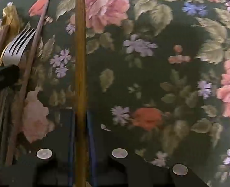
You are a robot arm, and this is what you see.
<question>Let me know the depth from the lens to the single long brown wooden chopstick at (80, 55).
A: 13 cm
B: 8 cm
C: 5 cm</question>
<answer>A</answer>
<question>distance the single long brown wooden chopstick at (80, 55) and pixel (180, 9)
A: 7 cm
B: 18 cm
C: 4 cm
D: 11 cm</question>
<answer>D</answer>
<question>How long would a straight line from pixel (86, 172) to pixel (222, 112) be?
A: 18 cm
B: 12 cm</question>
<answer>B</answer>
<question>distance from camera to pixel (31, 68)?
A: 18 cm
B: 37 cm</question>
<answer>A</answer>
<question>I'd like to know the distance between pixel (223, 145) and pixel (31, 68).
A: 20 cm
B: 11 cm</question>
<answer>A</answer>
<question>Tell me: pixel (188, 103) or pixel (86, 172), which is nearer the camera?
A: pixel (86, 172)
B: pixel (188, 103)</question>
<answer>A</answer>
